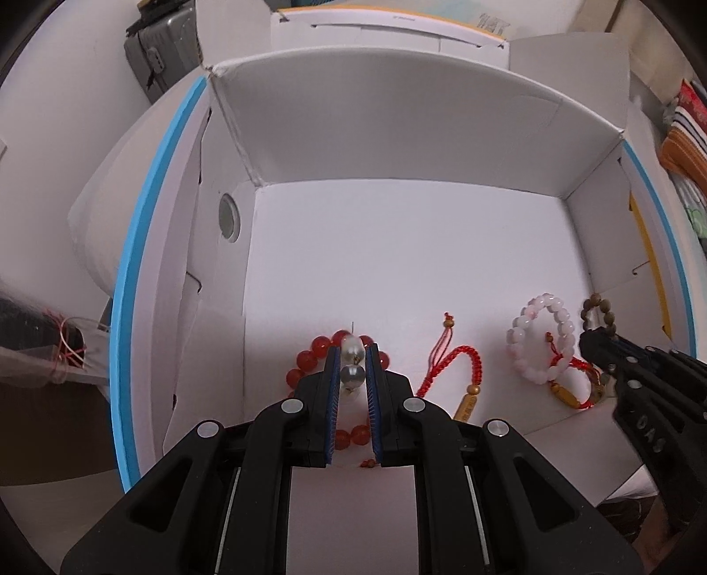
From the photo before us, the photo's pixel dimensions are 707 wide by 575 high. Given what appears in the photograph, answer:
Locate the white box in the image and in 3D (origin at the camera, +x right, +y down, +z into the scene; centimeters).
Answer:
[398, 248], at (3.5, -3.2, 19.9)

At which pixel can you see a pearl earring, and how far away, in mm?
(352,361), 120 mm

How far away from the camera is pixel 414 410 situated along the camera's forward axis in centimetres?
6.9

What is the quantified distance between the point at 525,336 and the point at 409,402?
0.528 feet

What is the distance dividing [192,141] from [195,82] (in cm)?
4.0

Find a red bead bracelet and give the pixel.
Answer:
(309, 358)

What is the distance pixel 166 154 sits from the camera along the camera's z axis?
0.276 ft

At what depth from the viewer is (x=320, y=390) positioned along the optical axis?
84mm

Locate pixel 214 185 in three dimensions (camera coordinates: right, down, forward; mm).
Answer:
(-80, -62, 137)

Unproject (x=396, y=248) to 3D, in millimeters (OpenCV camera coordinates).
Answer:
(34, -32, 199)

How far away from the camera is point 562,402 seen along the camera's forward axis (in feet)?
0.539

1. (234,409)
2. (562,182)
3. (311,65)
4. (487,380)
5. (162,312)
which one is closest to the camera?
(162,312)

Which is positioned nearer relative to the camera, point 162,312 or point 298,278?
point 162,312

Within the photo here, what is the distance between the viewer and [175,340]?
9.6cm

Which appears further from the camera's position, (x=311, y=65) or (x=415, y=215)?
(x=415, y=215)

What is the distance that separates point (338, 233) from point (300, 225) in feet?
0.099

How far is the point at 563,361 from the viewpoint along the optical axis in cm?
16.4

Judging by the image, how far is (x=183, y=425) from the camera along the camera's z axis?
0.303 ft

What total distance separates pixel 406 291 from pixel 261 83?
0.168 meters

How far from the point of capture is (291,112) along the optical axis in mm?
145
